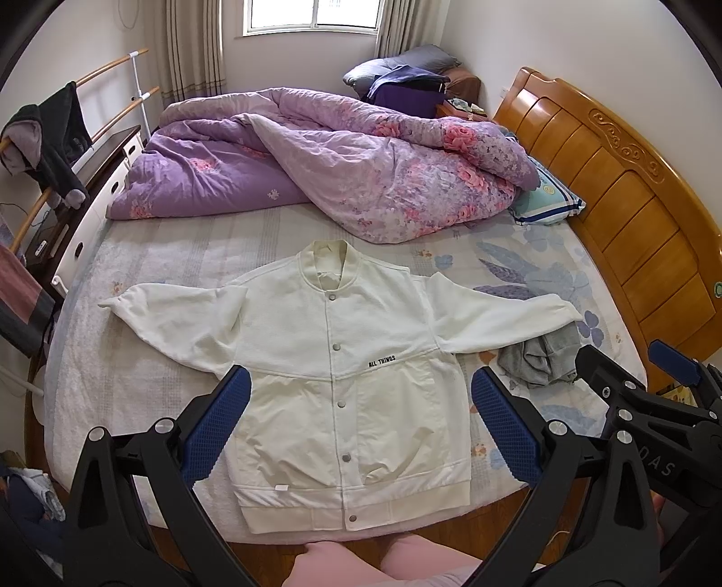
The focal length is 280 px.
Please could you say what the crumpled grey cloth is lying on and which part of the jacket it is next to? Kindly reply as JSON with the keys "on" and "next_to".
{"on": "bed", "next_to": "sleeve on the right side of the photo"}
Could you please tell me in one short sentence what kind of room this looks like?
It looks like a bedroom.
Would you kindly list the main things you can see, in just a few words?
White jacket, bed, floral quilt, pillows, wooden headboard, curtains, window, hanging clothes, black gripper.
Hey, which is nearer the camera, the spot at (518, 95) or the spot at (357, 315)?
the spot at (357, 315)
